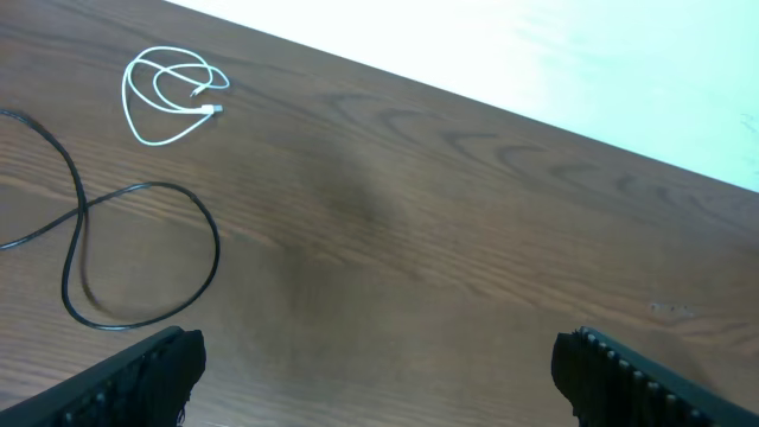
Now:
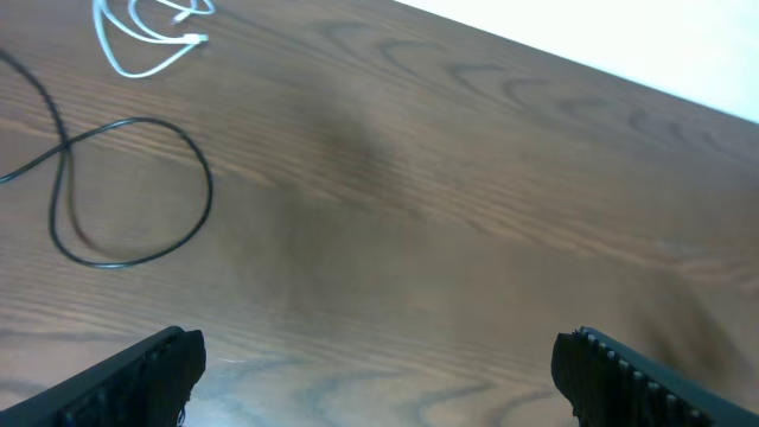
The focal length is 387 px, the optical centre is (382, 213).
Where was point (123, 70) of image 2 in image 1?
[143, 138]
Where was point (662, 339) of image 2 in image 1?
hidden
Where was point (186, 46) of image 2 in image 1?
[203, 116]
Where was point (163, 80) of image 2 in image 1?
[179, 147]
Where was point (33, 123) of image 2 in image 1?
[55, 188]
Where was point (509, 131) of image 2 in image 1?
[504, 195]
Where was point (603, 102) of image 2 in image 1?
[592, 167]
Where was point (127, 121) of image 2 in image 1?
[143, 185]
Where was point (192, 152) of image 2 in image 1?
[202, 215]
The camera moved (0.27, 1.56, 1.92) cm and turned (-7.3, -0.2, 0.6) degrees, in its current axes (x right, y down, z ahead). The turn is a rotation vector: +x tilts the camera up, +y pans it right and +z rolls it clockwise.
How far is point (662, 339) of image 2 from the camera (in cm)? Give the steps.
Same point in image 1: hidden, so can't triangulate
Depth by eye ≈ 51.9 cm
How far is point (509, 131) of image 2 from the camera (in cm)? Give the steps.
Same point in image 1: (504, 195)
Lens distortion: small
Without the rotation = (504, 195) rotated by (7.3, 0.2, -0.6) degrees = (507, 144)
Shift in y = 144 - 131 = 13 px
Pixels from centre = 144 - 213 = -69 px
Depth = (focal length · move down - pixels from centre · move ahead) / shift = (387 · 1.56 - (-69) · 1.92) / 13 = (603.72 - (-132.48)) / 13 = 736.2 / 13 = 56.6 cm
